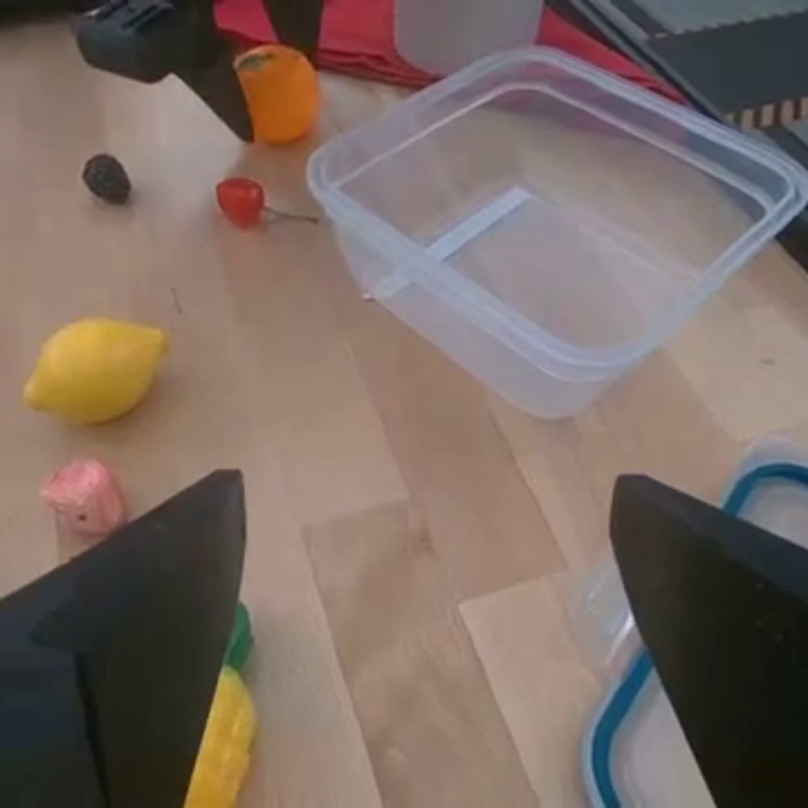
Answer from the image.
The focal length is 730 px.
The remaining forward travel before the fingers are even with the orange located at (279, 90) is 36.2 centimetres.
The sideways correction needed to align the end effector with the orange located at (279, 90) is 5.8 centimetres left.
